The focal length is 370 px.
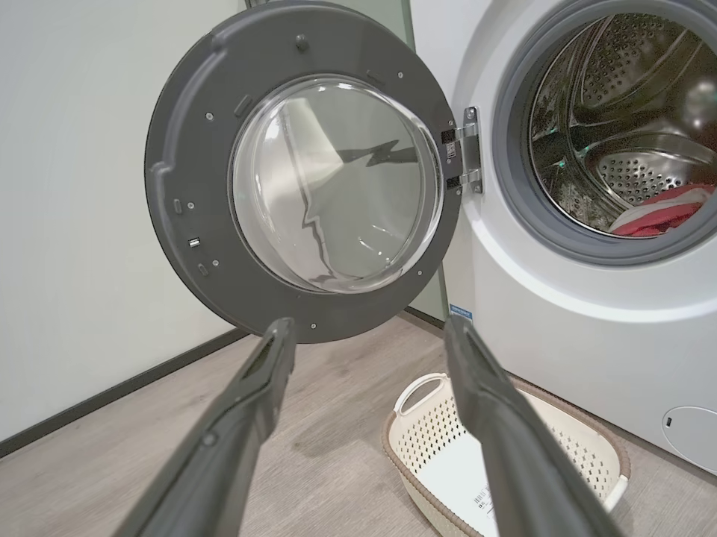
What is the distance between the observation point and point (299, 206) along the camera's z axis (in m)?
0.46

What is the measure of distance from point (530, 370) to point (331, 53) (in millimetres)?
652

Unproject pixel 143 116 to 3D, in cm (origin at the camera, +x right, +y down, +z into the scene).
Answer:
(-56.2, -39.9, 95.5)

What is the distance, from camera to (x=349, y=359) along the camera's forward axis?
38.68 inches

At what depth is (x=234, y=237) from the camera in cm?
46.7

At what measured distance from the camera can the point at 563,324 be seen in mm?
595

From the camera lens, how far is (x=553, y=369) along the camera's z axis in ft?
2.15

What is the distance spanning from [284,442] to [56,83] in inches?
38.47

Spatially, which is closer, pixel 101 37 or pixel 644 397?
pixel 644 397

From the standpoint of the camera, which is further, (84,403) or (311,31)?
(84,403)

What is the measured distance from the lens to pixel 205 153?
0.42 meters

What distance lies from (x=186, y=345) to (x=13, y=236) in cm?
52.2

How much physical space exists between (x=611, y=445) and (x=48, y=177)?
4.090 ft

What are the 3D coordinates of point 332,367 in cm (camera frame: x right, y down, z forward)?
(-6.6, 26.2, 96.9)

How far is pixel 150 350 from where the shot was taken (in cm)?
111.4

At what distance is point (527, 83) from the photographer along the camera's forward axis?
507 millimetres

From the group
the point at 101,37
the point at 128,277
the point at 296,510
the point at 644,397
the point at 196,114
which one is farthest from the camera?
the point at 128,277
